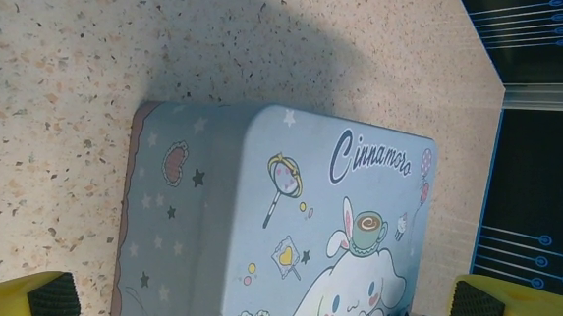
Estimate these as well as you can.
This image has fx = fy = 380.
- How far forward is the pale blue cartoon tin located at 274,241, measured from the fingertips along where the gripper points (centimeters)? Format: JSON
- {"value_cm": 4}
